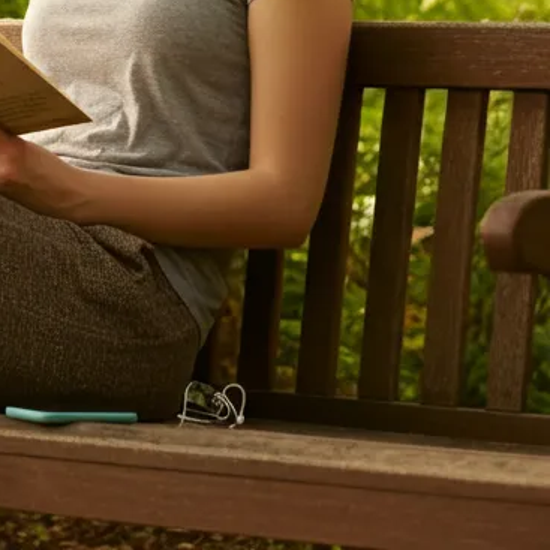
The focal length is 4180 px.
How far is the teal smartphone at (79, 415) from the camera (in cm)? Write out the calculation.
Edges: (4, 415), (139, 420)
Actual span parallel to the image plane ≈ 17.2 cm
Span in the image = √((139 - 4)² + (420 - 415)²) = 135 px
Distance = focal length × actual span / span in the image = 4180 × 17.2 / 135 = 532.6 cm
